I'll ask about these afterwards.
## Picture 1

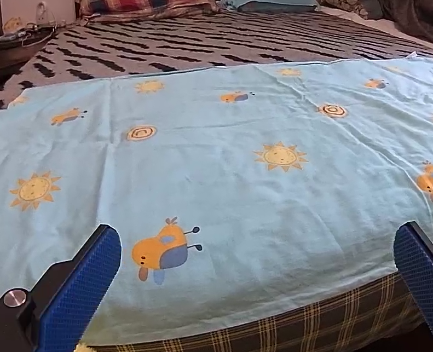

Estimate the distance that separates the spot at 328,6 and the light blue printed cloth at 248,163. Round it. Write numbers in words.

one hundred eighty-eight centimetres

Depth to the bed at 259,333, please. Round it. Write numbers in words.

twenty-six centimetres

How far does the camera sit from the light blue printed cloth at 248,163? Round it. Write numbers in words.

thirty-eight centimetres

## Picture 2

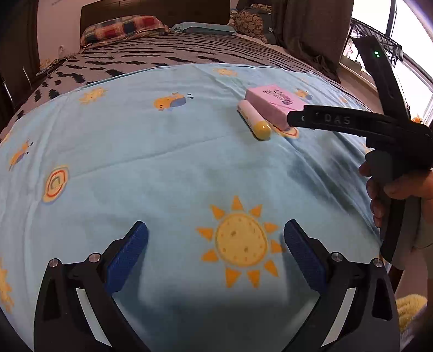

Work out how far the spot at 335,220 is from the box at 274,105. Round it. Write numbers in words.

sixteen centimetres

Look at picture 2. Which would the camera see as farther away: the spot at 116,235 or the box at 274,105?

the box at 274,105

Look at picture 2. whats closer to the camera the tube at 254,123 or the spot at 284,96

the tube at 254,123

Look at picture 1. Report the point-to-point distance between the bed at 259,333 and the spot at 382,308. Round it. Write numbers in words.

thirteen centimetres

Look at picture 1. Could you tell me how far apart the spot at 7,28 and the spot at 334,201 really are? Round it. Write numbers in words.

two hundred sixteen centimetres

